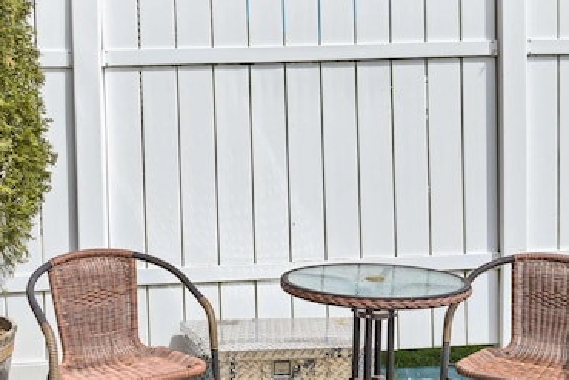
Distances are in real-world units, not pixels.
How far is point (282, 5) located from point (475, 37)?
89 centimetres

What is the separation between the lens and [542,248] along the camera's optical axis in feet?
10.8

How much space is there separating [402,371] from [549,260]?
1015 millimetres

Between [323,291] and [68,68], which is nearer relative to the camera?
[323,291]

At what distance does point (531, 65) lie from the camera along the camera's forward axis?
321 centimetres

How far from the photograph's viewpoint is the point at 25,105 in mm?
2791

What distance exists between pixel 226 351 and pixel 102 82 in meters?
1.27

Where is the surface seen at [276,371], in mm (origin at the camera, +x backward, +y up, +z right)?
(-2829, -700, -31)

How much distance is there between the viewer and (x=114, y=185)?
3.22 m

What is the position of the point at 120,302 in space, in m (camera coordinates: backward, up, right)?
(-2.81, -0.43, -0.62)

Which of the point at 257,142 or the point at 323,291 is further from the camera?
the point at 257,142

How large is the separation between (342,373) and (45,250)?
1.41m

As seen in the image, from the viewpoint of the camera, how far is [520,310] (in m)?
2.75

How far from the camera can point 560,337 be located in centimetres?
266

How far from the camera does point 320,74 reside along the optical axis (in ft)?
10.5

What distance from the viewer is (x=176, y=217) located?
3.23 meters

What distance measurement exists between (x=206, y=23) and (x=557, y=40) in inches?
62.2

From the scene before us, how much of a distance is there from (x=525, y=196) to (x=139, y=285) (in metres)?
1.78

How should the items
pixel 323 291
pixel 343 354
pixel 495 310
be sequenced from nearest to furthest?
pixel 323 291
pixel 343 354
pixel 495 310

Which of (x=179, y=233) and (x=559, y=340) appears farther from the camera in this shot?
(x=179, y=233)

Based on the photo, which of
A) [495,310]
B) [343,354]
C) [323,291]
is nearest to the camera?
[323,291]

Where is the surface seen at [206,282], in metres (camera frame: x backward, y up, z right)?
(-3.24, -0.41, -0.34)

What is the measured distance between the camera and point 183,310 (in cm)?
327
